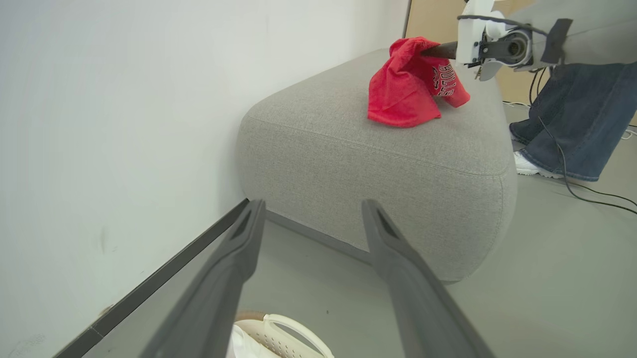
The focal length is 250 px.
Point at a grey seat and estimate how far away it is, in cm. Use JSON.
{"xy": [377, 149], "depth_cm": 41.0}
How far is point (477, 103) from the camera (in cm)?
50.6
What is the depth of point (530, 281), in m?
0.57
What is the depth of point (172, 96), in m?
0.45
